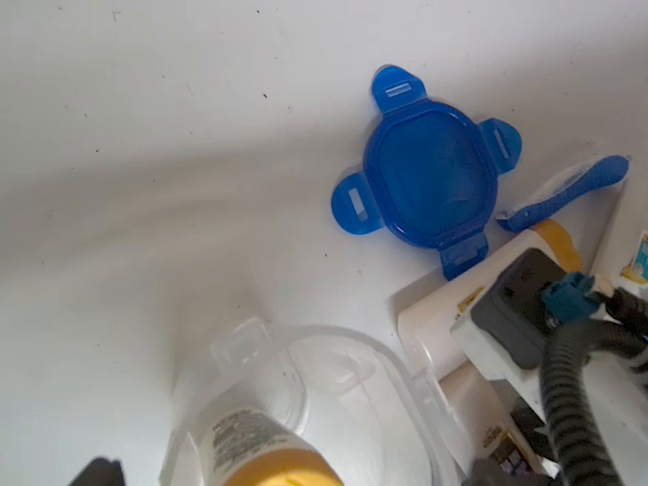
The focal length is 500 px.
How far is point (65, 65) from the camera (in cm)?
26.3
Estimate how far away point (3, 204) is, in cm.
24.6
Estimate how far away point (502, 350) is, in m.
0.216
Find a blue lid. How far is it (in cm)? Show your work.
Pixel: (423, 187)
Opposite edges: (366, 146), (494, 206)
Size in the image = √((494 - 366)² + (206 - 146)²) = 141 px
True size ≈ 8.6 cm
Depth = focal length × true size / size in the image = 500 × 8.6 / 141 = 30.5 cm
